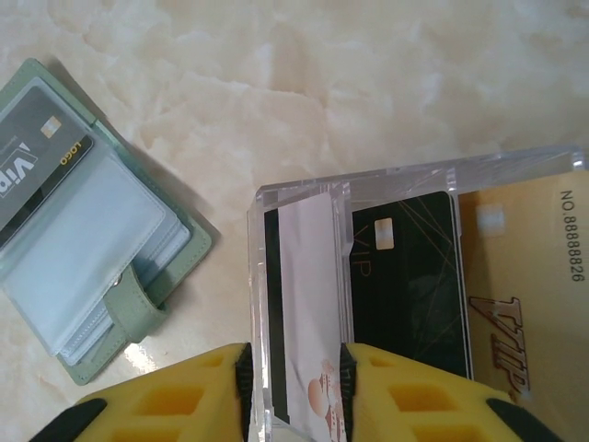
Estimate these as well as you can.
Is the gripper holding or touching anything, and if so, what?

The gripper's fingers are open around the pale pink card, but it isn't clear whether they are touching it.

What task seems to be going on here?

Probably moving cards between a box and a holder.

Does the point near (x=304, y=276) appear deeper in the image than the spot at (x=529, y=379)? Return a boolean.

true

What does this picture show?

A yellow and black gripper is over a clear divided box of cards on a marbled surface, with an open green card holder with clear sleeves to the left.

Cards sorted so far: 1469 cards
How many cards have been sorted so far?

1469 cards

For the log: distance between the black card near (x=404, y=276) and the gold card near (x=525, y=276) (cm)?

3.4

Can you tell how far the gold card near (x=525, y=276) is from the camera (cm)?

10.3

